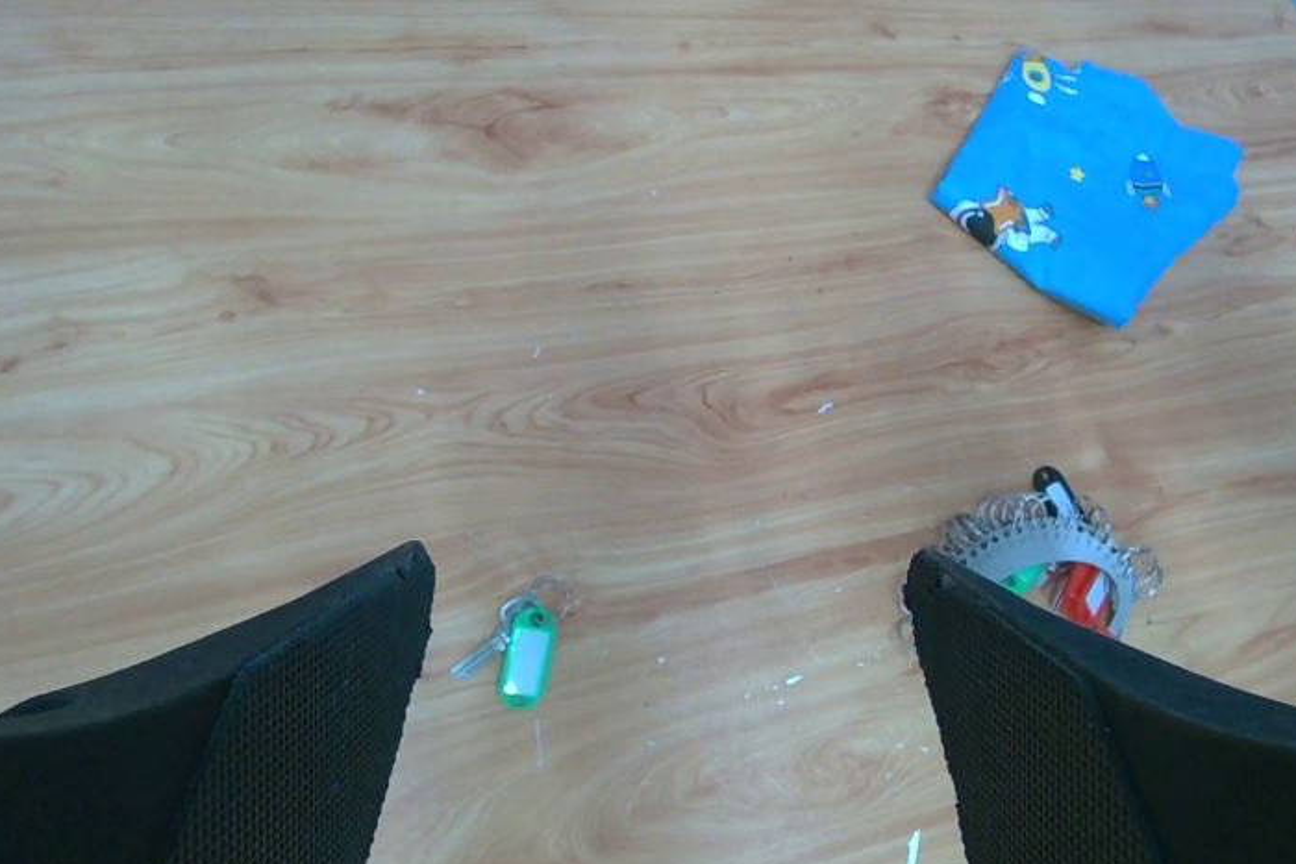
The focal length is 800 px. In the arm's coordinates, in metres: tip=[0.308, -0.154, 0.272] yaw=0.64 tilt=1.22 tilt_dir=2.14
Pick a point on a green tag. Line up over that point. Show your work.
Green tag: at (532, 629)
Going straight down, the gripper lands at: (560, 661)
Offset right in the image ≈ -0.015 m
Offset up in the image ≈ 0.014 m
Image right, in the arm's axes = (cos(yaw), sin(yaw)) = (cos(0.64), sin(0.64)) = (0.802, 0.597)
Image up, in the arm's axes = (-sin(yaw), cos(yaw)) = (-0.597, 0.802)
Move = offset right × image right + offset up × image up = -0.015 × (0.802, 0.597) + 0.014 × (-0.597, 0.802) = (-0.020, 0.002) m
Goal = tip + move = (0.308, -0.154) + (-0.020, 0.002) = (0.288, -0.152) m
Length of the move = √((-0.020)² + 0.002²) = 0.02010 m
Lined up before moving (within 0.02 m)? 0.02010 ≥ 0.02, so no
